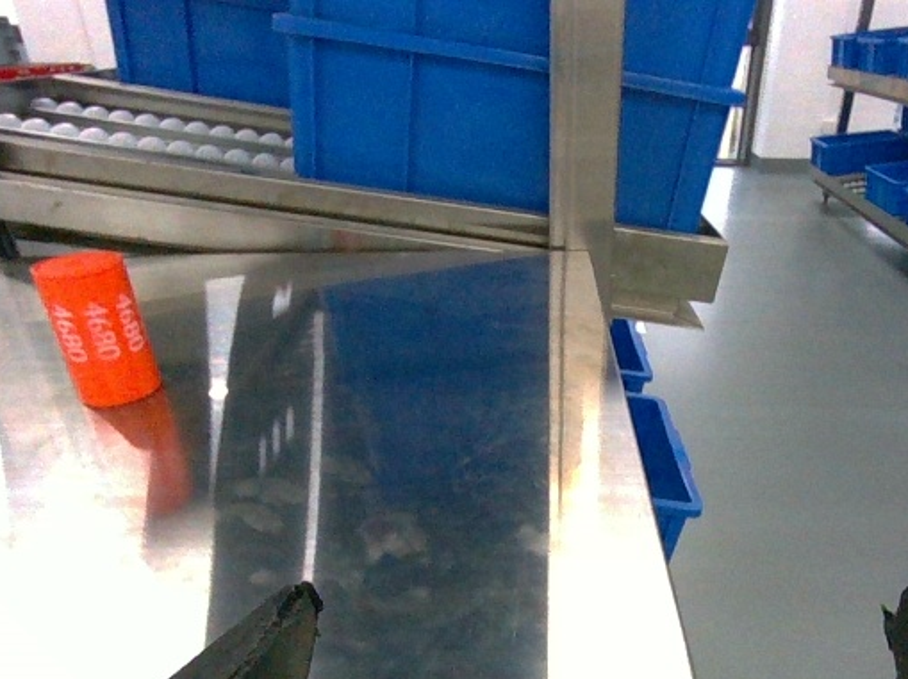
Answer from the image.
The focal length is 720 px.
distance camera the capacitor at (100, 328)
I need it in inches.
16.1 in
